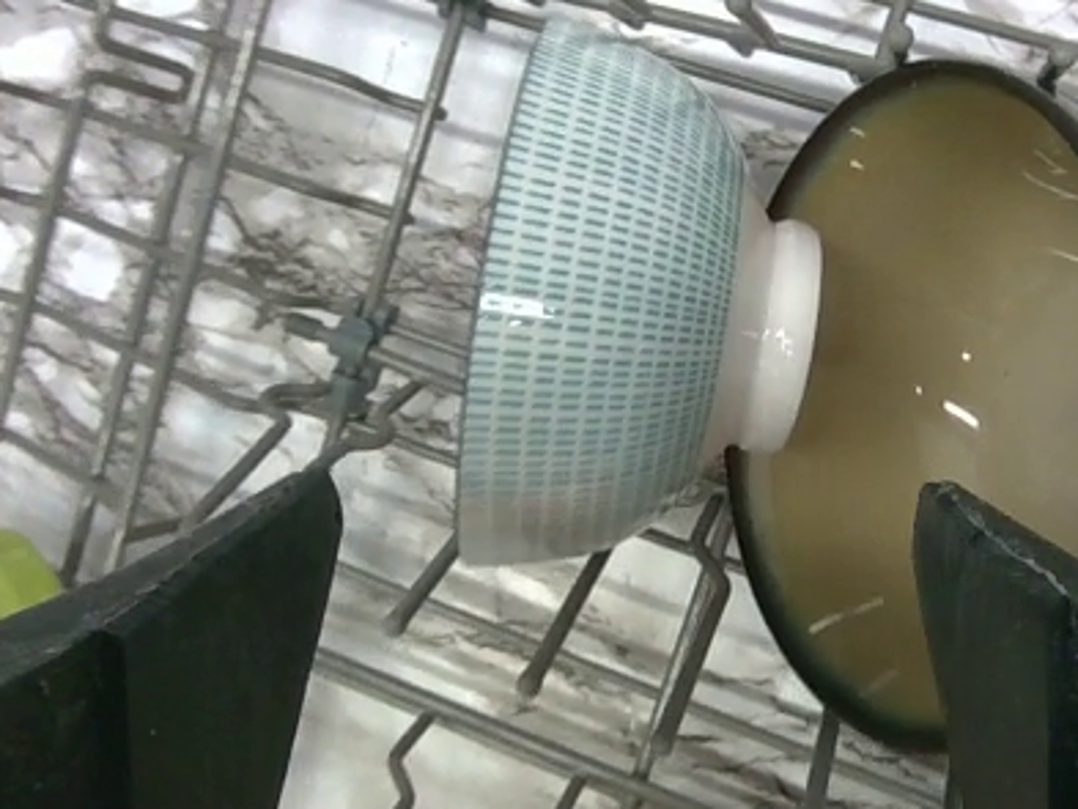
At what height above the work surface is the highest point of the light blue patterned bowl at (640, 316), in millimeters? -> 143
